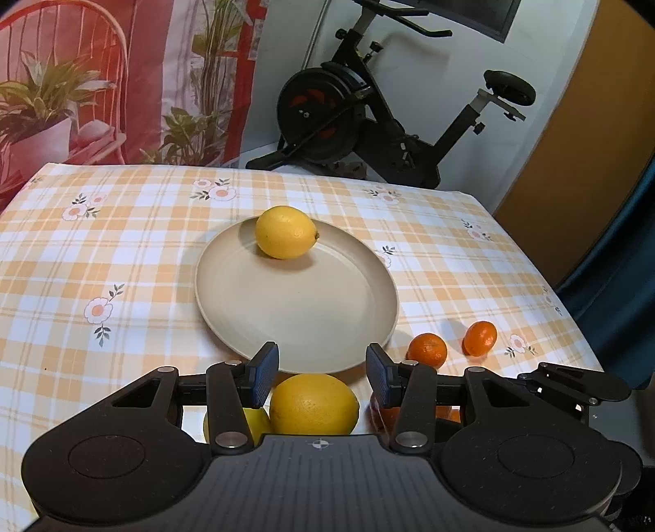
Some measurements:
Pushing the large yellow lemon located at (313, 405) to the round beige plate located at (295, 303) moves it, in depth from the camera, farther
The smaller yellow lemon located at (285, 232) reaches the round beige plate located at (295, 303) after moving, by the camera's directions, 0.9 cm to the right, 6.9 cm down and 0.0 cm back.
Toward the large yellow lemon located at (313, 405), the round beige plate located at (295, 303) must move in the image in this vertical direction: down.
